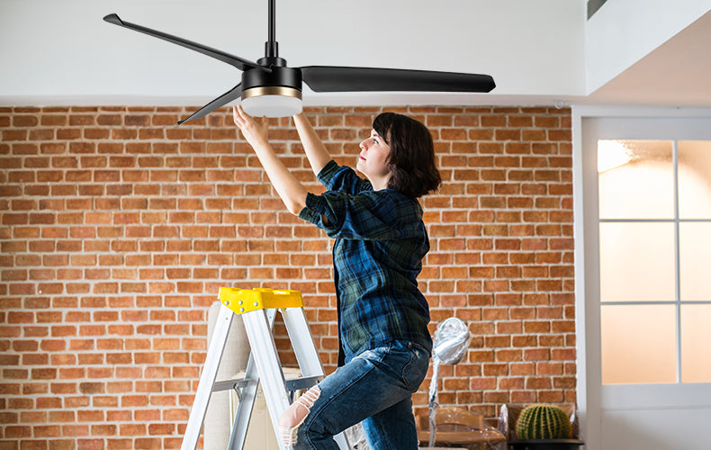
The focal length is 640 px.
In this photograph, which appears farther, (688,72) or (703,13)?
(688,72)

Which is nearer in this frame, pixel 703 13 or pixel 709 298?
pixel 703 13

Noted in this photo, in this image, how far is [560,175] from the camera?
11.3 ft

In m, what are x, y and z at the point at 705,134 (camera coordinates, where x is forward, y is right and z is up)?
(3.51, 1.92, 0.50)

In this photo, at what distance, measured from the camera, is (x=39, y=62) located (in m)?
3.09

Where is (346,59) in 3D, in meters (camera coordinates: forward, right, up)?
(3.09, -0.04, 0.80)

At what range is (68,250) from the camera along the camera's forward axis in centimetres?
332

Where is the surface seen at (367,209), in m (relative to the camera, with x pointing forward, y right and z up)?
(1.63, 0.03, 0.04)

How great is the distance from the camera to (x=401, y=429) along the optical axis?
1.74 m

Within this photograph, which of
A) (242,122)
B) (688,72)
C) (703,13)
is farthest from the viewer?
(688,72)

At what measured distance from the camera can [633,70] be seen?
9.15 feet

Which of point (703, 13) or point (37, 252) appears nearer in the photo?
point (703, 13)

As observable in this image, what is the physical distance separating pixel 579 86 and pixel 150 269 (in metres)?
2.37

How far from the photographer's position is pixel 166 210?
3.35 metres

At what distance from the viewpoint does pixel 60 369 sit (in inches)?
129

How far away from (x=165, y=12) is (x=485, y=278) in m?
2.10

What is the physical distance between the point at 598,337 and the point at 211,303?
2.08 meters

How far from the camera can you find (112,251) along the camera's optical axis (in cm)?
333

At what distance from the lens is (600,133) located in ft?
11.5

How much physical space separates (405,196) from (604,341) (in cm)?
222

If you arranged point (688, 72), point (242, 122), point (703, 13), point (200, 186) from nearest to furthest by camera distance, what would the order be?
point (242, 122) < point (703, 13) < point (688, 72) < point (200, 186)

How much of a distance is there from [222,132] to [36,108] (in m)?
0.98

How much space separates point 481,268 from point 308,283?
0.92 meters
